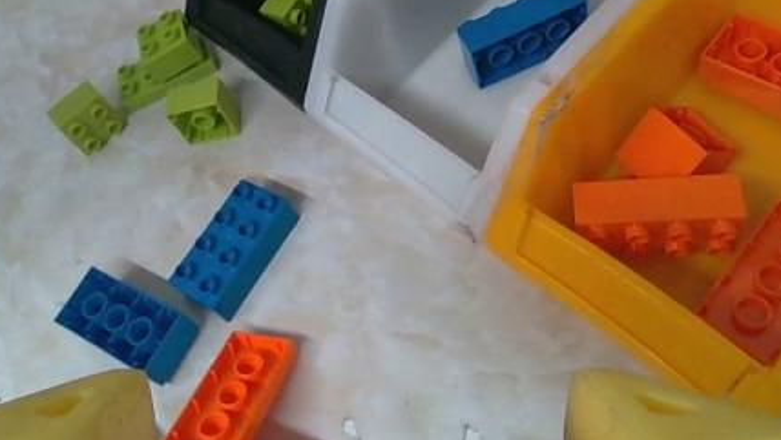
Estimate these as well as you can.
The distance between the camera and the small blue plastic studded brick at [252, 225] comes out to 349 mm.
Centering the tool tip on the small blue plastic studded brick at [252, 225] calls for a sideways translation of 50 mm left.
